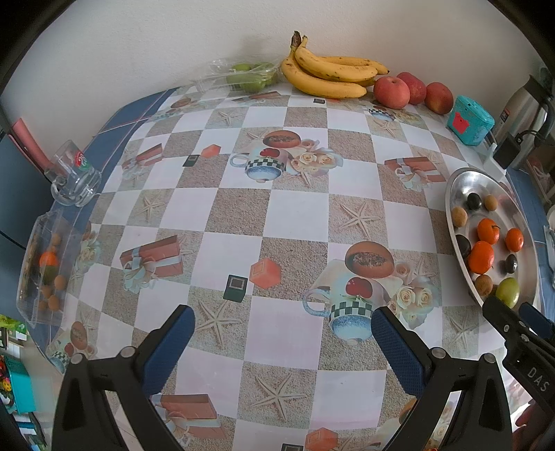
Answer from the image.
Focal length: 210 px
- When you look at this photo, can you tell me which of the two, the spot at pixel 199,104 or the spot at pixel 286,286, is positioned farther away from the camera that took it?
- the spot at pixel 199,104
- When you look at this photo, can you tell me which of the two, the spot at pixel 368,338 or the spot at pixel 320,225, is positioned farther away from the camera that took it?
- the spot at pixel 320,225
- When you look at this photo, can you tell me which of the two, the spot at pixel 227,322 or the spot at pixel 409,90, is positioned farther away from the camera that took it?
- the spot at pixel 409,90
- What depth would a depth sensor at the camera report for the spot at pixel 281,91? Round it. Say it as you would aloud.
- thirty-five centimetres
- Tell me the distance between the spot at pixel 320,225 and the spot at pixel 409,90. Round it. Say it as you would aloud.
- thirty-nine centimetres
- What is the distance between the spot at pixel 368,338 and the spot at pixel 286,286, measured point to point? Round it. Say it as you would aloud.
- nine centimetres
